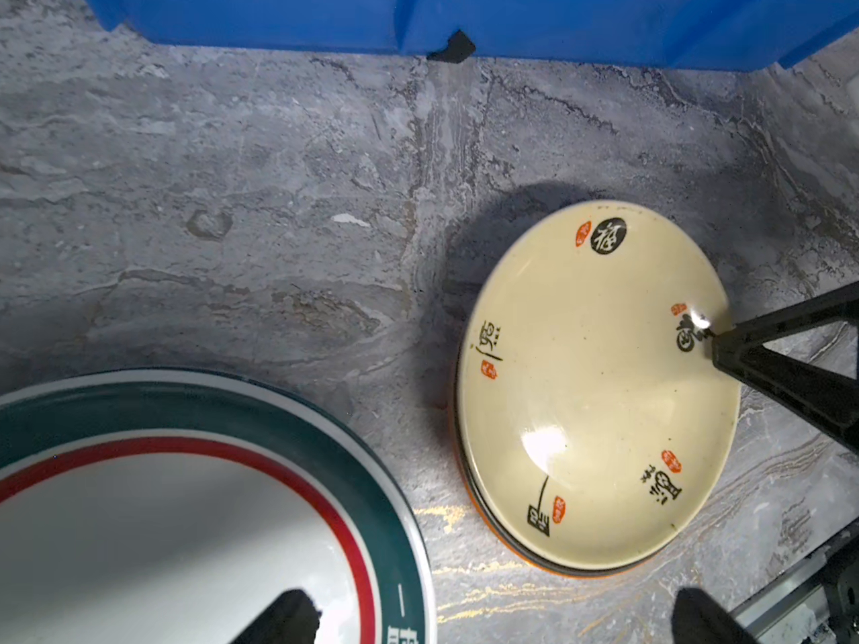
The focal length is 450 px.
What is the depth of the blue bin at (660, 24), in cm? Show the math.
Physical size ≈ 34.3 cm
Opposite edges: (103, 25), (857, 25)
Size in pixels = 857 - 103 = 754 px
Depth = focal length · physical size / size in pixels = 450 · 34.3 / 754 = 20.5 cm
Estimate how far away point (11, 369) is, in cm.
14.6
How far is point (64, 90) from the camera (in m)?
0.154
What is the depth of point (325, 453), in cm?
16.0
